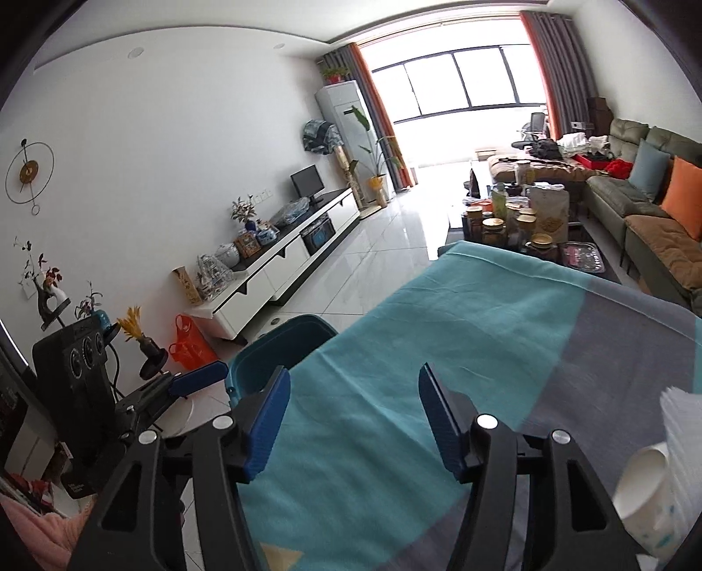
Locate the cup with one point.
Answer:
[645,496]

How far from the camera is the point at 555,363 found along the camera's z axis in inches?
7.45

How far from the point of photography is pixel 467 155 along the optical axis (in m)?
3.834

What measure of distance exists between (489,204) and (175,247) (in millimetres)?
1923

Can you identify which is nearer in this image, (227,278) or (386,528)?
(386,528)

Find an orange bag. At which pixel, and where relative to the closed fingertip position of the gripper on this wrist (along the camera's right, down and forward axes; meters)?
(189,343), offset (-1.015, 0.201, 1.299)

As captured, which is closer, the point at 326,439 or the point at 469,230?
the point at 326,439

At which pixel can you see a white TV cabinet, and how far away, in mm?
(281, 268), 1968 mm

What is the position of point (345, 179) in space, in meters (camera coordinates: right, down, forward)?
(-0.113, -1.590, 3.186)

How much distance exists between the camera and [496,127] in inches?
131.02

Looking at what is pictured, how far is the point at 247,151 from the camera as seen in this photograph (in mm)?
1992

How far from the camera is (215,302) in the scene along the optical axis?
61.52 inches

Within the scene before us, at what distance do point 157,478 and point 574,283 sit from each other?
0.373m

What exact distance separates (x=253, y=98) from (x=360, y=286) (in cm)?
216.0

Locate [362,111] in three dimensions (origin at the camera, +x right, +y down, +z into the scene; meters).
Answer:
(0.101, -2.364, 2.697)

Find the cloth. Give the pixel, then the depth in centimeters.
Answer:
(439, 316), 28.8 centimeters

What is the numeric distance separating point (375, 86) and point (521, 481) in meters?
3.935

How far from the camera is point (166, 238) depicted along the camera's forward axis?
1.471m

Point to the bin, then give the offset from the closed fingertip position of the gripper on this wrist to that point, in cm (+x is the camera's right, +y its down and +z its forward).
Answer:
(281, 347), offset (-13.6, 4.4, 35.7)

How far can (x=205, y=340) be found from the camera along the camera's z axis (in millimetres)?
1617

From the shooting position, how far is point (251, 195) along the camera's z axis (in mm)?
2070

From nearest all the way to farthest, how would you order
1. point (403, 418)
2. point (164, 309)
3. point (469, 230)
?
point (403, 418) → point (469, 230) → point (164, 309)
